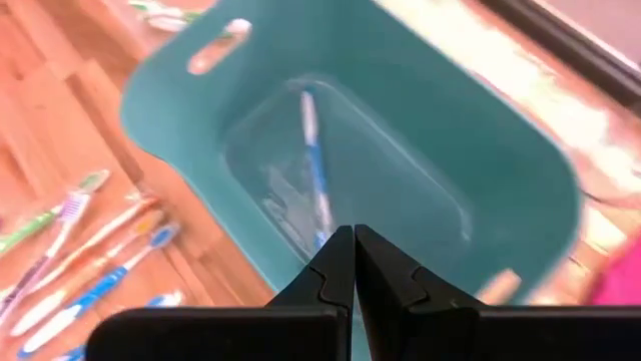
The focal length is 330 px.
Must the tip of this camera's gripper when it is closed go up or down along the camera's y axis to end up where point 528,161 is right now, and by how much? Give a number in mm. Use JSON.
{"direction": "up", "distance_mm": 30}

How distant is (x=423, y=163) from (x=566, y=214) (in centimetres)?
13.4

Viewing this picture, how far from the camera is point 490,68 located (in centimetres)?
31.7

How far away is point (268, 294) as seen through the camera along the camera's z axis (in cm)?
28.8

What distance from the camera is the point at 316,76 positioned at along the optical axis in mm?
334

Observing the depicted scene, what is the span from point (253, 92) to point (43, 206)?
25.0cm

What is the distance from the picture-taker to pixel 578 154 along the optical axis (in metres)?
0.287

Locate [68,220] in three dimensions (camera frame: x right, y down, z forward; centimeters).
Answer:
(-26.0, 3.9, 32.5)

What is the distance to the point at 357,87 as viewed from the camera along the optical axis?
0.312 metres

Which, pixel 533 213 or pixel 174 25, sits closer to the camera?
pixel 533 213

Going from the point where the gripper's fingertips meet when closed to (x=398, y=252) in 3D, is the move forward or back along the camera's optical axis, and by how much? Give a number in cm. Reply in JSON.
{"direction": "back", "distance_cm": 2.6}

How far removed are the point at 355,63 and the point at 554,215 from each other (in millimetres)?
191

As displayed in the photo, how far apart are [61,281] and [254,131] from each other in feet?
0.761

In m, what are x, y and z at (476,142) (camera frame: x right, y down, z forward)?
(0.108, -0.027, 0.236)

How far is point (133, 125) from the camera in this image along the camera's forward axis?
0.223 m

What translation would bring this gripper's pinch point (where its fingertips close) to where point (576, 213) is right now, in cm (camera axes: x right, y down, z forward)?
(11.9, -0.2, 5.9)

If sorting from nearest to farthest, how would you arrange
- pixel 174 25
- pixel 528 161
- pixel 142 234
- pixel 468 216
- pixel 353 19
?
1. pixel 528 161
2. pixel 353 19
3. pixel 468 216
4. pixel 142 234
5. pixel 174 25

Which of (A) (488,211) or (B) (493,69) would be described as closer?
(A) (488,211)

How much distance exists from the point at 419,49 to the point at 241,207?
0.198 m

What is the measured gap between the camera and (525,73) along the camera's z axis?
0.312m

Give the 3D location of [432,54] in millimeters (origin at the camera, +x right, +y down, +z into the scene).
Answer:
(68, -82, 211)

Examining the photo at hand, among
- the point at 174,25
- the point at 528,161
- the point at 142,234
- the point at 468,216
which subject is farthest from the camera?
the point at 174,25

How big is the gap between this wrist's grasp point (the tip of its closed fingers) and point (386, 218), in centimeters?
18.6

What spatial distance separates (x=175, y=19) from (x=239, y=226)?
266 millimetres

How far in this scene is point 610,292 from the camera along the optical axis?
260mm

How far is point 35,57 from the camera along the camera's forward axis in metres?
0.393

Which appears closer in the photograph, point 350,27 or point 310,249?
point 350,27
